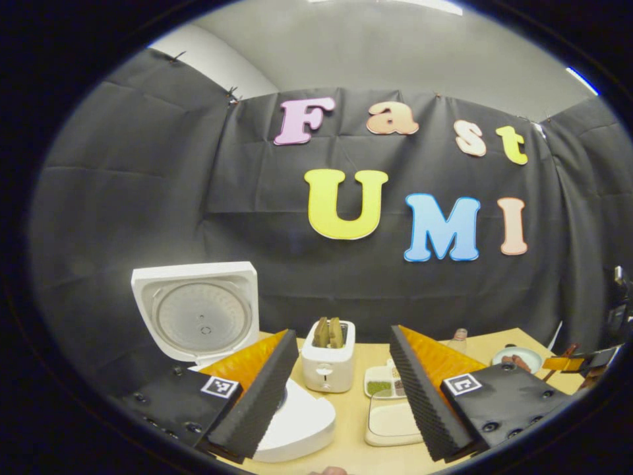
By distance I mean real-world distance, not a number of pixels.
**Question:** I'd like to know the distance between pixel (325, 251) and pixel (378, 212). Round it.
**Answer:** Approximately 30 centimetres.

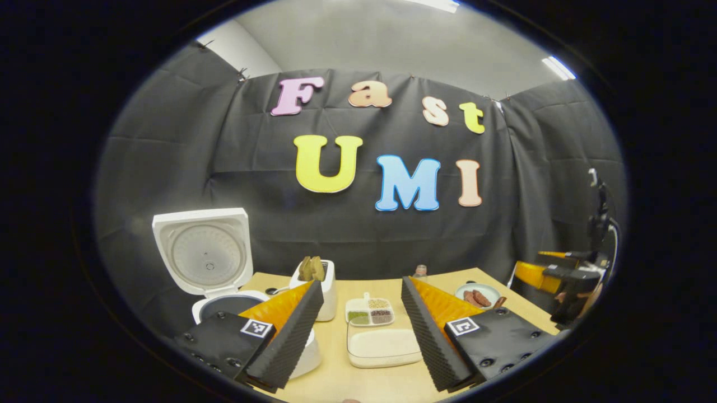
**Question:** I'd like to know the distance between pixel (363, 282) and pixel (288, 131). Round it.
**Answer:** Approximately 98 centimetres.

